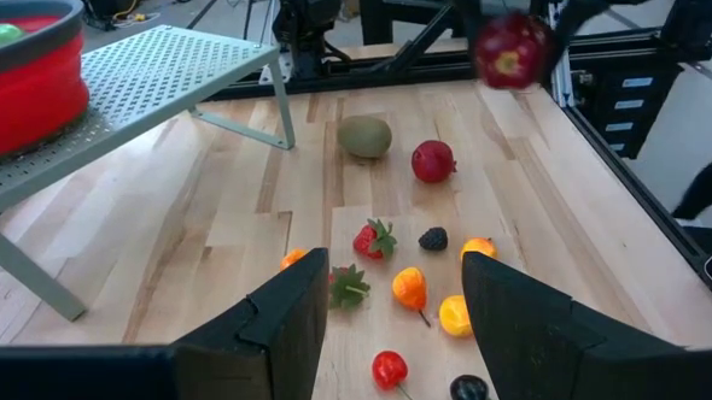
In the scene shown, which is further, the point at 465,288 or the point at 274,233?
the point at 274,233

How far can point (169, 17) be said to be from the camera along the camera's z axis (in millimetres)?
3593

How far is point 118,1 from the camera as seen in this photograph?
3.687 meters

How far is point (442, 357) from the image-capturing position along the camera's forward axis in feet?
0.968

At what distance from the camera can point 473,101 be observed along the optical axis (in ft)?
1.891

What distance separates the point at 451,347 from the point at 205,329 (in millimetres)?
272

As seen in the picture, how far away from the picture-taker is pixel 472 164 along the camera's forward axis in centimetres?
46.6

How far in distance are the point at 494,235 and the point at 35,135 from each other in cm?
39.5

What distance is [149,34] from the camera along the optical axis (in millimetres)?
504

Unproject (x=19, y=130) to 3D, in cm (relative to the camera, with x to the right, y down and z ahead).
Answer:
(-24.3, -5.0, 28.2)

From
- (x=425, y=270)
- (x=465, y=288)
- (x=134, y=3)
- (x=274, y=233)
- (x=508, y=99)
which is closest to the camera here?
(x=465, y=288)

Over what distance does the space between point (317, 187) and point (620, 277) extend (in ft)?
1.025

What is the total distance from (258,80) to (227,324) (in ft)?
2.125

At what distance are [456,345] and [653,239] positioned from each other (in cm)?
22.1

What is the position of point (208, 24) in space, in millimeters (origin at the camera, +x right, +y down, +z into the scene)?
(-1307, -1551, 3434)

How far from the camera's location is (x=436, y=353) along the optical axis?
11.72 inches

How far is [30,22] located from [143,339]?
30.1 cm

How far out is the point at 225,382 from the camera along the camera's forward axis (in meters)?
0.044

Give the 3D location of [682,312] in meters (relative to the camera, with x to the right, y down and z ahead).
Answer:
(0.258, 0.089, 0.302)

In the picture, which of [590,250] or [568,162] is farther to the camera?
[568,162]

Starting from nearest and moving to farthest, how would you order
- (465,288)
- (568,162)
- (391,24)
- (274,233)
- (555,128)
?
(465,288) → (274,233) → (568,162) → (555,128) → (391,24)

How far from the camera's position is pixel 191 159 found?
525mm

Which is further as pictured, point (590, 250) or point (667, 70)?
point (667, 70)
